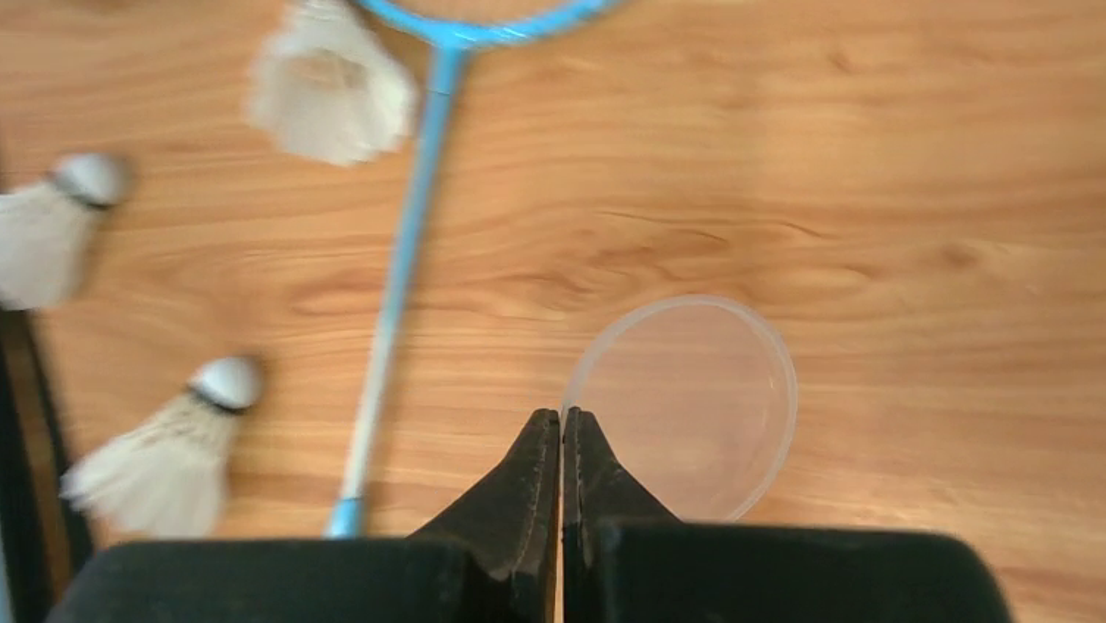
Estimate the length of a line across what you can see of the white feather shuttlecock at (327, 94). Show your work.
Real size ≈ 6.4 cm
Edge pixels: (279, 148), (377, 39)
Size in pixels = √((377 - 279)² + (148 - 39)²) = 147 px
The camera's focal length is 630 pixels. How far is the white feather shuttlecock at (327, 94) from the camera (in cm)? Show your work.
Distance from the camera = focal length · real size / size in pixels = 630 · 6.4 / 147 = 27.4 cm
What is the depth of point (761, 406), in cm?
24.1
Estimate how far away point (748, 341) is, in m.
0.242
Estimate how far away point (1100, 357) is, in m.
0.207
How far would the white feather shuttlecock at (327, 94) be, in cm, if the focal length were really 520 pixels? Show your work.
Distance from the camera = focal length · real size / size in pixels = 520 · 6.4 / 147 = 22.6 cm
